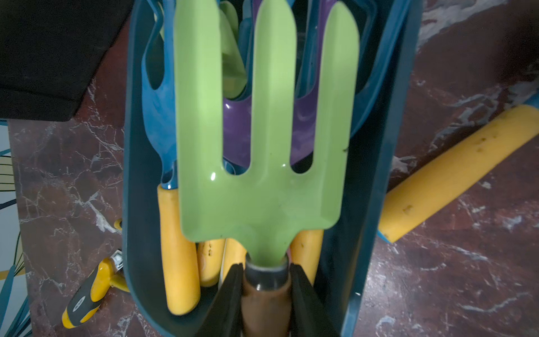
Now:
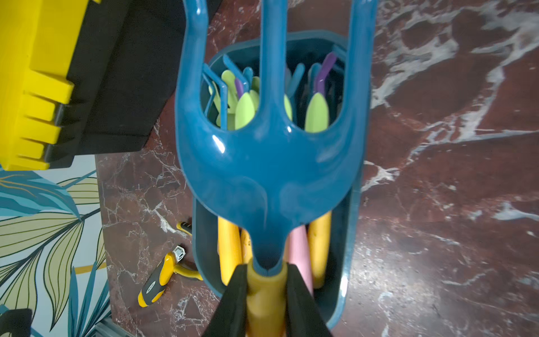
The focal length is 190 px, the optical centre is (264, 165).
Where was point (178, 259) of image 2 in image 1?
[117, 267]
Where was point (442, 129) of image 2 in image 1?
[481, 105]
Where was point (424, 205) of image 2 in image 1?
[447, 207]
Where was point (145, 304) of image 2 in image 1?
[71, 325]
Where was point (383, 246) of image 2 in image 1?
[387, 258]
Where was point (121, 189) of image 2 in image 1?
[44, 172]
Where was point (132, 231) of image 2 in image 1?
[58, 229]
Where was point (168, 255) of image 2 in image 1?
[103, 262]
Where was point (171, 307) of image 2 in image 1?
[109, 326]
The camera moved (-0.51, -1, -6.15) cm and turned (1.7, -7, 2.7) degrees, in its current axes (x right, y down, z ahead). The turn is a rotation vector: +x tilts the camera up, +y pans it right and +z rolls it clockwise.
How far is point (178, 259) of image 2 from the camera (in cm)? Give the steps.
Match in image 1: (117, 267)
Lens distortion: small, but non-square pixels can throw off triangulation
Estimated depth ≈ 32.5 cm
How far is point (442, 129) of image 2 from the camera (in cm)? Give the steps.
Match in image 1: (481, 105)
Lens distortion: small
With the camera's turn undone = (481, 105) rotated by (-1.7, 7, -2.7) degrees = (537, 89)
Parallax in x = 537 - 442 = 95 px
Pixels from centre = 537 - 264 = 273 px
Depth = (focal length × move right - pixels from centre × move ahead) / parallax = (190 × (-0.51) - 273 × (-6.15)) / 95 = (-96.9 - (-1678.95)) / 95 = 1582.05 / 95 = 16.7 cm
